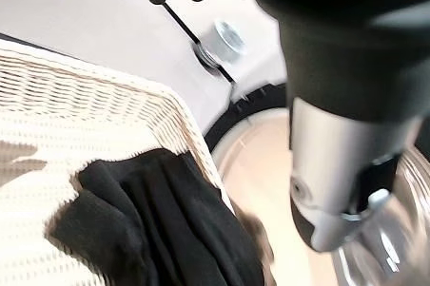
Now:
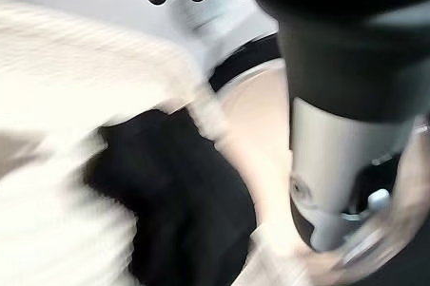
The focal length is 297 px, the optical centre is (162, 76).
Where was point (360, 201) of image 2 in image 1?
on the gripper
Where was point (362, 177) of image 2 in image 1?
on the gripper
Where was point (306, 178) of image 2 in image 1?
on the gripper
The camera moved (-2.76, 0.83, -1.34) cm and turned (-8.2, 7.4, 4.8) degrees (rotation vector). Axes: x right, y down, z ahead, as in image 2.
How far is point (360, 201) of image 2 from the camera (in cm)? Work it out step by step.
In image 1: it moves with the camera, so can't triangulate
Depth by eye ≈ 8.6 cm
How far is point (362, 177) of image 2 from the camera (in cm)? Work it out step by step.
In image 1: it moves with the camera, so can't triangulate
Depth by eye ≈ 8.0 cm
